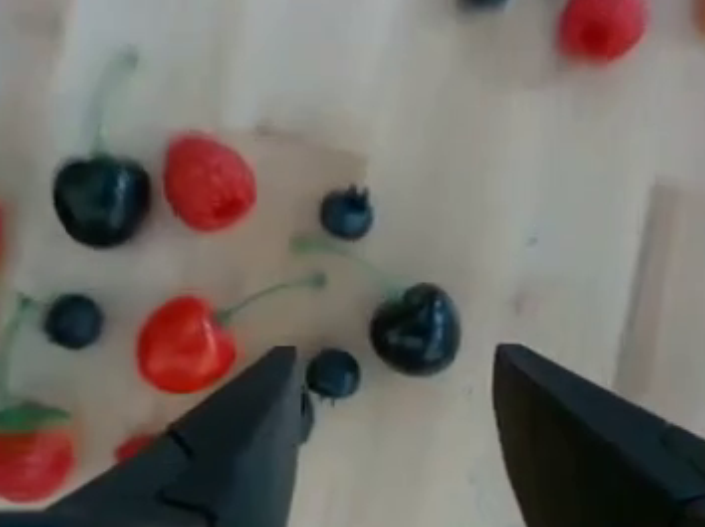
**Question:** If this photo were turned upside down, would the strawberry located at column 206, row 183 show up to the right or left of the small blueberry located at column 335, row 374?
**Answer:** right

**Question:** Treating the image as a 2D array with row 0 at the bottom, is the dark cherry located at column 415, row 327 in a lower-numbered row than the strawberry located at column 206, row 183?
**Answer:** yes

**Question:** Which of the two gets the larger horizontal pixel coordinate, the strawberry located at column 206, row 183 or the dark cherry located at column 415, row 327?
**Answer:** the dark cherry

**Question:** If the two vertical halves of the frame changed places, would the red cherry located at column 184, row 343 be found to the right of the centre line?
**Answer:** yes

**Question:** Project the centers of the dark cherry located at column 415, row 327 and the red cherry located at column 184, row 343 onto the image's horizontal axis. Which end of the resulting interval, right or left, comes from the dark cherry located at column 415, row 327?
**Answer:** right

